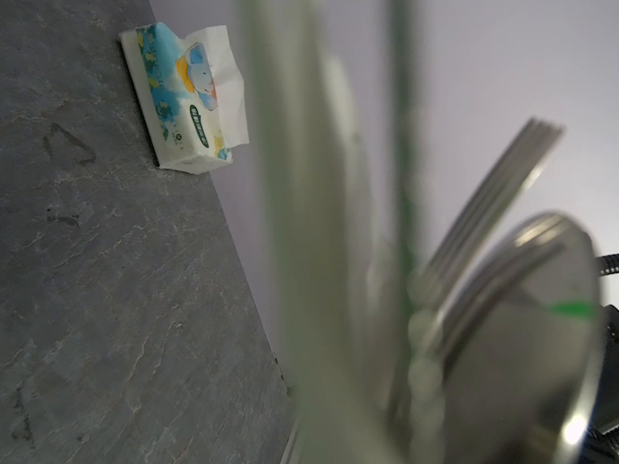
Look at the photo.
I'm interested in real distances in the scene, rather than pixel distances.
spatial distance the spot at x=62, y=232 to the spot at x=557, y=168 ... 648 millimeters
the spot at x=145, y=256 → the spot at x=85, y=224 length ... 68 millimeters
depth to the spot at x=297, y=367 ... 103 millimeters
farther from lens, the spot at x=62, y=232 or the spot at x=193, y=462 ... The spot at x=193, y=462
depth offset the spot at x=145, y=256 relative to the spot at x=85, y=224 ... 57 millimeters
depth at the spot at x=77, y=226 ... 358 millimeters
est. distance the spot at x=193, y=462 to the spot at x=297, y=367 ... 354 millimeters
